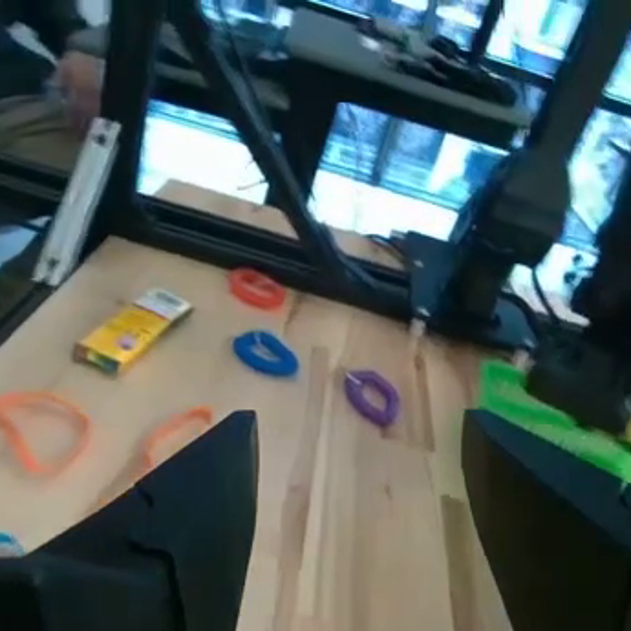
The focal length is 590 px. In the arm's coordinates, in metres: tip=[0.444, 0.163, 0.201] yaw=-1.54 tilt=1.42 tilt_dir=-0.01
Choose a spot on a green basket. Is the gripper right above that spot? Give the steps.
Green basket: at (505, 399)
Spot straight below the gripper: below the image
Error right in the image ≈ 0.180 m
Error up in the image ≈ 0.286 m
Image right, in the arm's axes = (cos(yaw), sin(yaw)) = (cos(-1.54), sin(-1.54)) = (0.031, -1.000)
Image up, in the arm's axes = (-sin(yaw), cos(yaw)) = (1.000, 0.031)
Move = error right × image right + error up × image up = 0.180 × (0.031, -1.000) + 0.286 × (1.000, 0.031) = (0.292, -0.171) m
Target = tip + move = (0.444, 0.163) + (0.292, -0.171) = (0.736, -0.008) m
Length of the move = √(0.292² + (-0.171)²) = 0.338 m
Lined up (within 0.02 m)? 0.338 ≥ 0.02, so no
